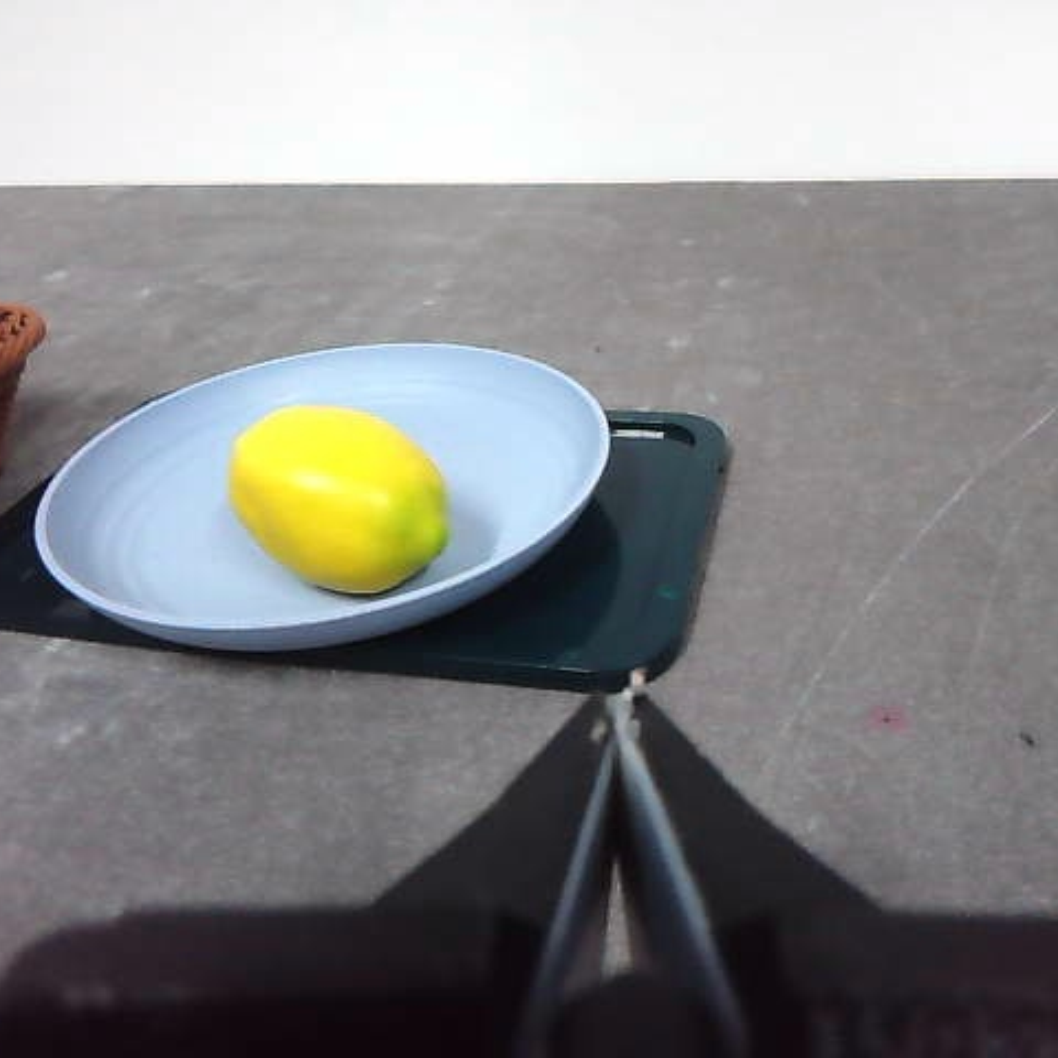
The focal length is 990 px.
Measured across, the lemon comes to 7 cm.
The black tray sits 32 cm from the camera.
Comparing how far the lemon and the plate are from the camera, the nearer is the lemon.
